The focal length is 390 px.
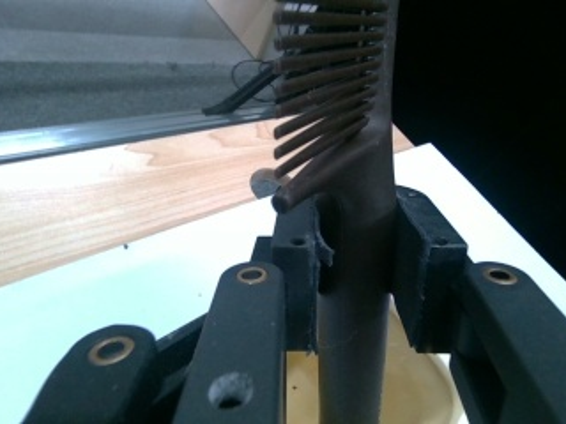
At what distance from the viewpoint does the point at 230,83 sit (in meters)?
1.647

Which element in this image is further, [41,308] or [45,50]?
[45,50]

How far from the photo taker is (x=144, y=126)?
135.1cm

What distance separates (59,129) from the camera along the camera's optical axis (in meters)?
1.258

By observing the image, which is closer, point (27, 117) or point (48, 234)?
point (48, 234)

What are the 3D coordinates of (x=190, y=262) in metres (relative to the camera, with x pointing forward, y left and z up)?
(0.265, 0.062, -0.034)

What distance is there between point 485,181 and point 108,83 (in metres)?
1.280

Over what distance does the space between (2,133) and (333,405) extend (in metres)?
1.315

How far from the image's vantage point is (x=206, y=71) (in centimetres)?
163.6

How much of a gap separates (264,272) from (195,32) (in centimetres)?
193.4

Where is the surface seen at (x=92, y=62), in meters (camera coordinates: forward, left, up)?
(1.410, 0.673, 0.531)

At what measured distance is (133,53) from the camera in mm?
1518

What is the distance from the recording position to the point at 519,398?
50 millimetres

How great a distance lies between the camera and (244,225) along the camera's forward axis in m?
0.302

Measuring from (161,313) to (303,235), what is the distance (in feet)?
0.596

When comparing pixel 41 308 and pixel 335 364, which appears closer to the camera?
pixel 335 364

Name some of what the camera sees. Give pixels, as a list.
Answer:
- bristles [326,98]

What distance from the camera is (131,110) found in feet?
4.427
